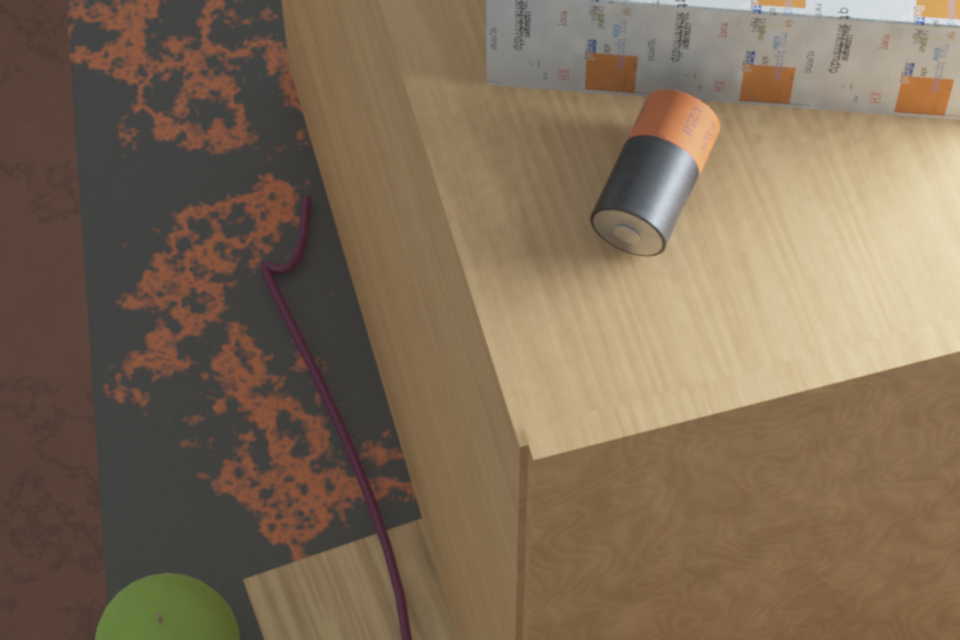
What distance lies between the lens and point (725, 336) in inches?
43.20

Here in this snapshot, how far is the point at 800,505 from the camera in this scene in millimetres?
1190

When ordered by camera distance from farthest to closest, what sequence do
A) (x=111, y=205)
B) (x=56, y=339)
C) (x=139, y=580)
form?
(x=56, y=339) → (x=111, y=205) → (x=139, y=580)

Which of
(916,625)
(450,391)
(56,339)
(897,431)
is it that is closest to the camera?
(897,431)

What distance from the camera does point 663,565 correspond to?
3.962 feet

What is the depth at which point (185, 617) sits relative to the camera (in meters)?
1.474

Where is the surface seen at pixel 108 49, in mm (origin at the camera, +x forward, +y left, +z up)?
(1731, 235, 171)

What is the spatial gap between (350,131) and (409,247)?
16.2 cm

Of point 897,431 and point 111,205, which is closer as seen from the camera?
point 897,431

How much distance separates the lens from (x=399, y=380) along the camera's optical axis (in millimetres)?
1508

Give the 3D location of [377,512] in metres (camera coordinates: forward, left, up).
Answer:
(1.574, 0.059, -0.111)

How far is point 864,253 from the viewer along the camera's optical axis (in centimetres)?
111.5

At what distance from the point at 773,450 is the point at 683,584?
12.8 centimetres

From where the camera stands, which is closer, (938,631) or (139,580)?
(938,631)

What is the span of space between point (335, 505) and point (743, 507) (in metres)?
0.454

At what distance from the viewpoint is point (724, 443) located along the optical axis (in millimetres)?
1109

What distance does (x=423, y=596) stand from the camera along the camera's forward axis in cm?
155.5

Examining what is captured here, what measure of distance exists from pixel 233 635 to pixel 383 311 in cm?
19.4

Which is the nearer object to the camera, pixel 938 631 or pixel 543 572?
pixel 543 572

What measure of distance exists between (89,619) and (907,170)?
56.65 inches

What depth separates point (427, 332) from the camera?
130.6 centimetres

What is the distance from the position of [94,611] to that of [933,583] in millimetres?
1251

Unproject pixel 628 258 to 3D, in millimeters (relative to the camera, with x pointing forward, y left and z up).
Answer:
(1114, -60, 25)
